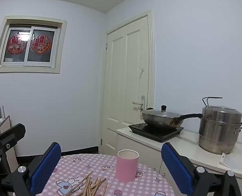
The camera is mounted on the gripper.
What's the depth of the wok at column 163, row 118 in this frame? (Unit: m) 0.726 metres
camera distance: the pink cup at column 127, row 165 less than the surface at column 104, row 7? yes
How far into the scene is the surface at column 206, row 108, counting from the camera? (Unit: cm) 59.8 centimetres
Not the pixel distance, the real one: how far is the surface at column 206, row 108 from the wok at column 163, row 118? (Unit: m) 0.279 metres
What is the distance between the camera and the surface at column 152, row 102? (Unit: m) 1.231 metres
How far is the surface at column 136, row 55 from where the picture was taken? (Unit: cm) 141.7 centimetres
